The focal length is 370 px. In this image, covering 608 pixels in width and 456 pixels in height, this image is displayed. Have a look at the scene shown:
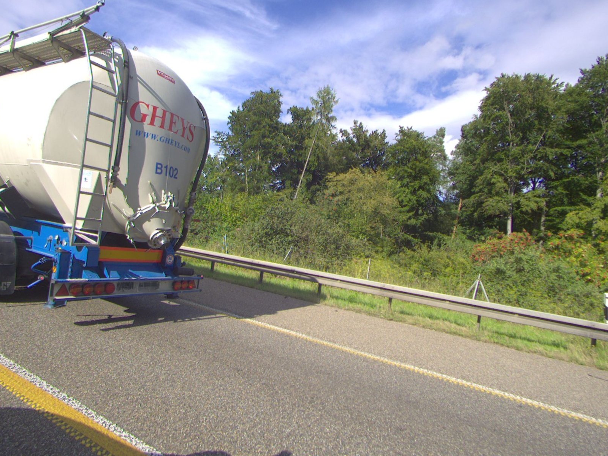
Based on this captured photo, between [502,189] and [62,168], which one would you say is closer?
[62,168]

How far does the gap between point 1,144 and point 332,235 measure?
15.2 meters

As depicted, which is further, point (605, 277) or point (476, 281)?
point (605, 277)

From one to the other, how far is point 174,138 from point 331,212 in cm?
1846

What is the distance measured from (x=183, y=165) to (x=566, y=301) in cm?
1424

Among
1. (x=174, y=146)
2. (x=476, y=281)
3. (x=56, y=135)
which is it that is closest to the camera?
(x=56, y=135)

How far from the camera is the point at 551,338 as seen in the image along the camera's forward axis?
9.39 m

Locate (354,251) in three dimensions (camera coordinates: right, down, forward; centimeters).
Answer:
(262, 118, 1970)

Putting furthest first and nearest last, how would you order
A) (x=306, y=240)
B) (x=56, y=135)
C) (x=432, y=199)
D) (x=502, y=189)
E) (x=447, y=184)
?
(x=447, y=184), (x=432, y=199), (x=502, y=189), (x=306, y=240), (x=56, y=135)

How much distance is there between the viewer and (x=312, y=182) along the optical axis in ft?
250

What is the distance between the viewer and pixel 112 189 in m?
4.69

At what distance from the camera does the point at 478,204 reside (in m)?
56.4

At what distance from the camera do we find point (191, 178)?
5.44 meters

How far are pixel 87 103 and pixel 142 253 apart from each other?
207cm

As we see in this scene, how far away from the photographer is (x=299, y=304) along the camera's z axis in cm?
878

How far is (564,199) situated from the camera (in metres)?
55.3

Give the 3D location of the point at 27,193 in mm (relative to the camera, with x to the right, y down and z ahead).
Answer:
(-3965, -482, 5245)

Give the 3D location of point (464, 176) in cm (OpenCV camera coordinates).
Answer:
(2314, -705, 5534)

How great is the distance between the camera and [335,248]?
18.6m

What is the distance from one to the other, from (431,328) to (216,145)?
5.75 meters

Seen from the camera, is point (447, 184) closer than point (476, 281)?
No

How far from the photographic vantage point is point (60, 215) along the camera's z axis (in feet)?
17.8

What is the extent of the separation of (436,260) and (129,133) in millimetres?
14625
